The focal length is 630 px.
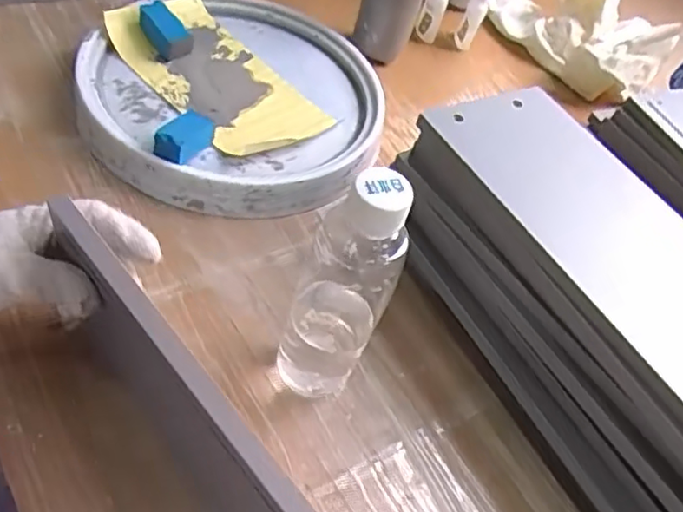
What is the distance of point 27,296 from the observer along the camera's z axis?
34.7 cm

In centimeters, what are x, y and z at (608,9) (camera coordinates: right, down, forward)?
(32.9, -30.6, 81.4)

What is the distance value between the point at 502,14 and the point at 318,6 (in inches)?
9.76

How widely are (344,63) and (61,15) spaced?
1.027 ft

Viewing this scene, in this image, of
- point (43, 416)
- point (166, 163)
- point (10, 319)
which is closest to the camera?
point (43, 416)

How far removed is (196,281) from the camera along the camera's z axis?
484 millimetres

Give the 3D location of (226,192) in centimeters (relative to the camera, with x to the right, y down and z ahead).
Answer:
(-9.7, -5.3, 51.8)

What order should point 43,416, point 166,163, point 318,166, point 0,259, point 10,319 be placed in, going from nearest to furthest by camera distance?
point 0,259
point 43,416
point 10,319
point 166,163
point 318,166

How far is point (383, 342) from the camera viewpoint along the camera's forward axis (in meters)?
0.486

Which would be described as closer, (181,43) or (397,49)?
(181,43)

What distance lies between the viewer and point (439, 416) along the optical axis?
1.523ft

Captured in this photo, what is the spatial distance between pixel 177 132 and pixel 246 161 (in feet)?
0.229

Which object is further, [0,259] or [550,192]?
[550,192]

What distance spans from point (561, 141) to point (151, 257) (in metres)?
0.361

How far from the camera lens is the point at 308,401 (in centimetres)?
44.5

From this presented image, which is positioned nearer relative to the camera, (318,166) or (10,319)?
(10,319)

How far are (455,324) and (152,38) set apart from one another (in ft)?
1.290

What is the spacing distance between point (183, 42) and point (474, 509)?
1.599ft

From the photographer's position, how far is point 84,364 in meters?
0.407

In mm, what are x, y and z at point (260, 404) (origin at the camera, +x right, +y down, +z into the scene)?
(-58, 106, 439)

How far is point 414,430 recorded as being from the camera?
0.451 meters

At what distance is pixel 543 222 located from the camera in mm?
595

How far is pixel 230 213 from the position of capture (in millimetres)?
533
